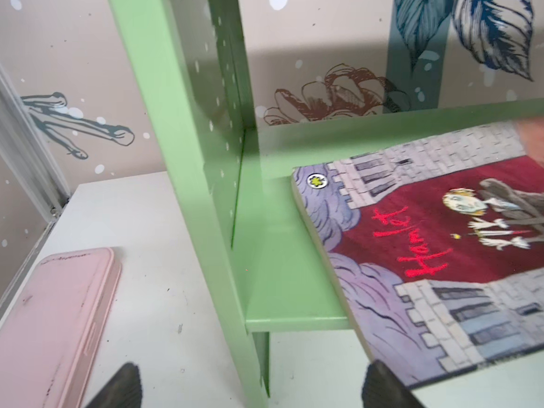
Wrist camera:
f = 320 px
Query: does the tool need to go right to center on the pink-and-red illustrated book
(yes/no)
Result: Yes.
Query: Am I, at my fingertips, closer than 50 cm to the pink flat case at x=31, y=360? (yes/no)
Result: Yes.
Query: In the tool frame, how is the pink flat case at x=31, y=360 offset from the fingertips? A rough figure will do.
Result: 18 cm to the left, 15 cm down and 12 cm forward.
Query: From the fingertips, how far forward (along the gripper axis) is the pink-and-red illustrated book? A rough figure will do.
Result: 7 cm.
